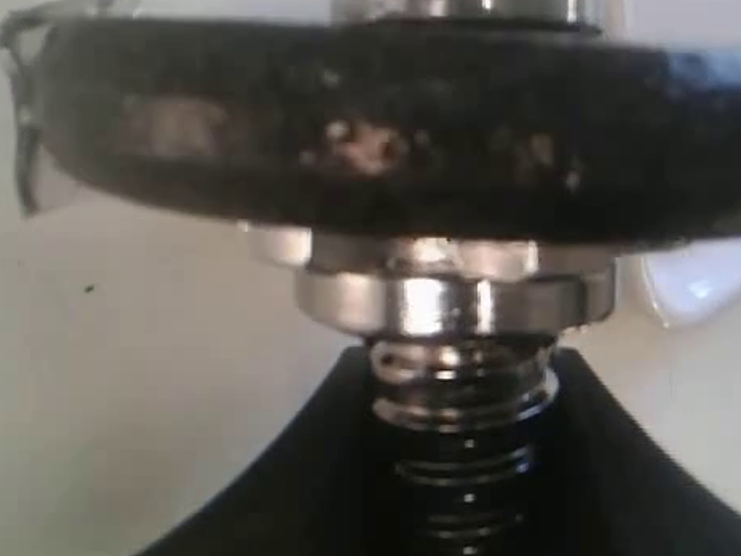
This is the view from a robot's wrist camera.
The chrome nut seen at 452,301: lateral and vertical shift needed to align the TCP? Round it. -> left 0 cm, up 4 cm
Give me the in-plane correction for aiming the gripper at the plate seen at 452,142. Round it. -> left 0 cm, up 6 cm
